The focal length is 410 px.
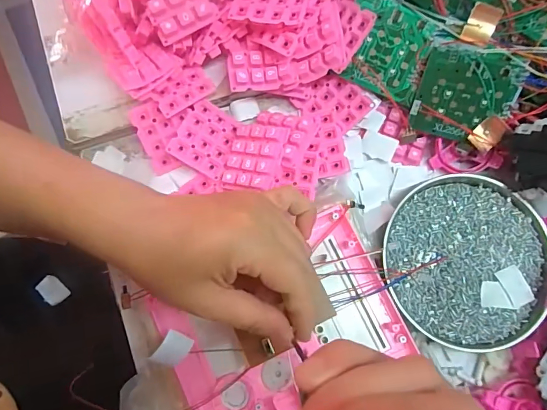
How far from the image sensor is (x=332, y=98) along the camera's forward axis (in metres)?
0.366

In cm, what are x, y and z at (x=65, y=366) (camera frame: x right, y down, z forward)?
(-20.2, 15.7, 39.9)

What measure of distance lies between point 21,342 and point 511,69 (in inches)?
19.20

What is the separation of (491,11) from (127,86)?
285 millimetres

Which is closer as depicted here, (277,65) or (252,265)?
(252,265)

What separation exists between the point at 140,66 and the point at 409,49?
0.220m

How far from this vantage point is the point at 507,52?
0.309m

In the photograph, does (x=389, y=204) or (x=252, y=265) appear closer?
(x=252, y=265)

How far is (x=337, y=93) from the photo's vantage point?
0.364 m

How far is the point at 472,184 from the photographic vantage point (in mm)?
349

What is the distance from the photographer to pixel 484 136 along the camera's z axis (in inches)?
13.08

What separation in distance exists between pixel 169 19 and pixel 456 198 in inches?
10.81

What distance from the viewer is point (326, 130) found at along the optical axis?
356 mm

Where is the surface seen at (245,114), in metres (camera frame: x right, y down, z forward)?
(-0.025, -0.083, 0.375)

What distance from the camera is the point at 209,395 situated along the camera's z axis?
28.8 centimetres

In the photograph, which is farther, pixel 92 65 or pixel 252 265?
pixel 92 65

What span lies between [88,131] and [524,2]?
366 mm

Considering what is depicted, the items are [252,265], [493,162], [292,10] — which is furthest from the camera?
[493,162]

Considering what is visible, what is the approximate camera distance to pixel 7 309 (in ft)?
1.284

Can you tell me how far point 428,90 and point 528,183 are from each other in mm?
109

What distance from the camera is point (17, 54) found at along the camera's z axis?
1.261m

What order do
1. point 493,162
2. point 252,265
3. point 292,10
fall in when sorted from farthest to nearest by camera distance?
point 493,162 > point 292,10 > point 252,265

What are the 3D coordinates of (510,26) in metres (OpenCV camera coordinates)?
(0.186, -0.140, 0.321)
